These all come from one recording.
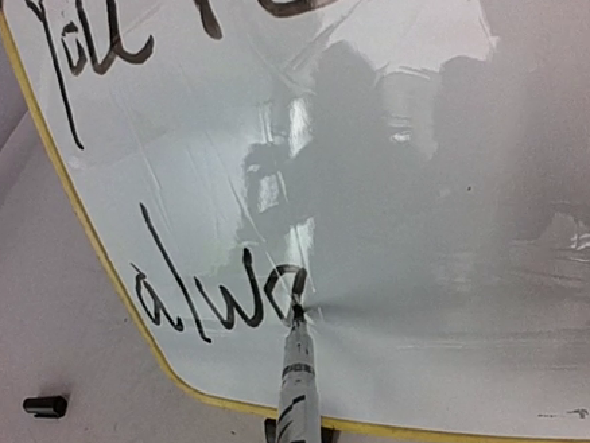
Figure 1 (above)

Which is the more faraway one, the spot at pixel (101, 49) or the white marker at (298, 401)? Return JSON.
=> {"result": "spot at pixel (101, 49)"}
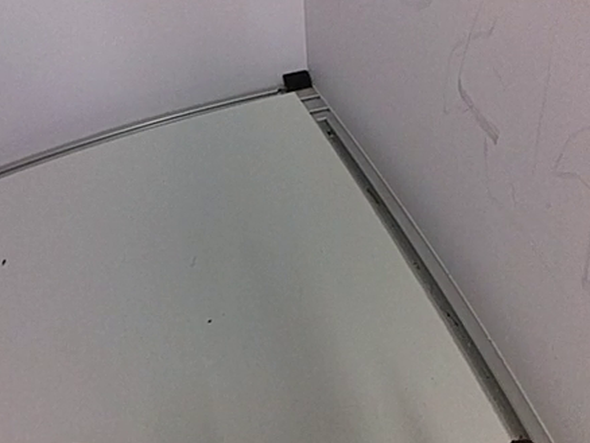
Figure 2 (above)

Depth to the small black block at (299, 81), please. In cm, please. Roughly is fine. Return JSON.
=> {"result_cm": 51}
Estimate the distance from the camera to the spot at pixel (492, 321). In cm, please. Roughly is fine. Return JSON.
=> {"result_cm": 26}
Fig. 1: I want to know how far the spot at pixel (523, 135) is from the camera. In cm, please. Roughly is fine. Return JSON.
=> {"result_cm": 9}
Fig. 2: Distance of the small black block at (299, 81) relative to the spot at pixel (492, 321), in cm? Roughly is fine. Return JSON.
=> {"result_cm": 35}
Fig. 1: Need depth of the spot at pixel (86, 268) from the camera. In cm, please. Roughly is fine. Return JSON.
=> {"result_cm": 31}
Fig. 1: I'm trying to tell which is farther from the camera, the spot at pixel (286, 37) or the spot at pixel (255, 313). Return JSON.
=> {"result": "spot at pixel (255, 313)"}
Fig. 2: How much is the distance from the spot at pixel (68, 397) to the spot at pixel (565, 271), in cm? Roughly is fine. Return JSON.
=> {"result_cm": 29}
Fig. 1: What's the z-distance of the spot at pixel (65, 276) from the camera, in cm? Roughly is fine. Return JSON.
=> {"result_cm": 32}
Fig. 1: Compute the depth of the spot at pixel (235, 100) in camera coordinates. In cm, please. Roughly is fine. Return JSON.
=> {"result_cm": 11}
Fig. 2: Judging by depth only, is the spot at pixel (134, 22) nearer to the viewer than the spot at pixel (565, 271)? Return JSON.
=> {"result": false}
